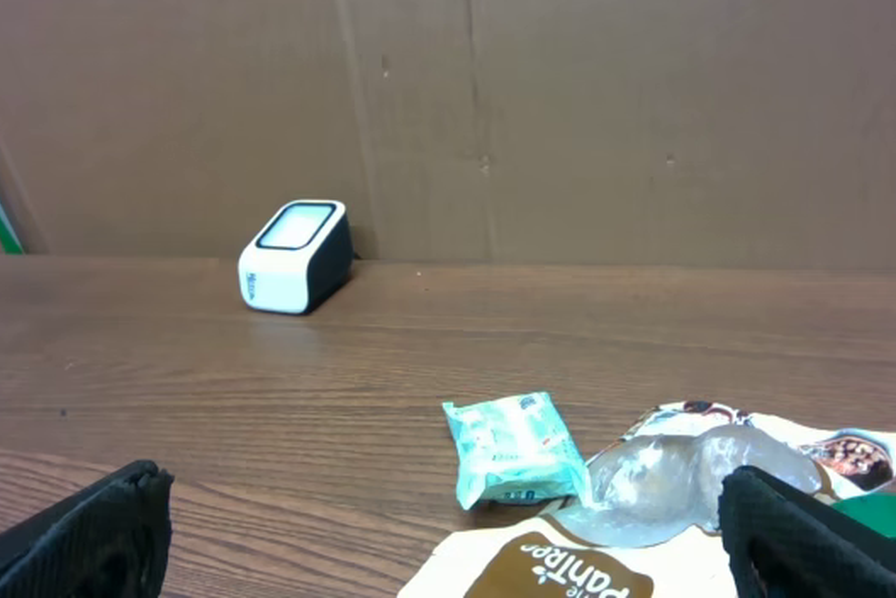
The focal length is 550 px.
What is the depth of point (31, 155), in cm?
84.6
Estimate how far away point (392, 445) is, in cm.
38.4
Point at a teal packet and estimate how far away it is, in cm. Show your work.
Position in the image: (509, 447)
Endpoints: (456, 455), (574, 443)
Size in the image = √((574 - 456)² + (455 - 443)²) = 119 px
True size ≈ 7.0 cm
Depth = focal length · true size / size in the image = 550 · 7.0 / 119 = 32.4 cm
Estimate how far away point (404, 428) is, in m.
0.400
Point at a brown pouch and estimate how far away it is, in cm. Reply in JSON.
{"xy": [548, 568], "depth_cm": 23.3}
